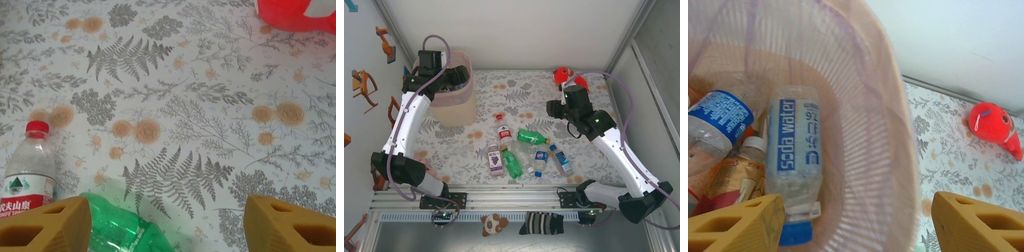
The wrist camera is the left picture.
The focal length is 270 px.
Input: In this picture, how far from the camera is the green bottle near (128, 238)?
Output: 12.1 inches
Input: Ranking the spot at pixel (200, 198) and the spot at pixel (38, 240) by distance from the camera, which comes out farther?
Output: The spot at pixel (200, 198)
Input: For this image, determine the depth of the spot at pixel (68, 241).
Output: 3.0 inches
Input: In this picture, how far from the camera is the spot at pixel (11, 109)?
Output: 17.9 inches
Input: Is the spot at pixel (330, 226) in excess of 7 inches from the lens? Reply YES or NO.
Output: NO
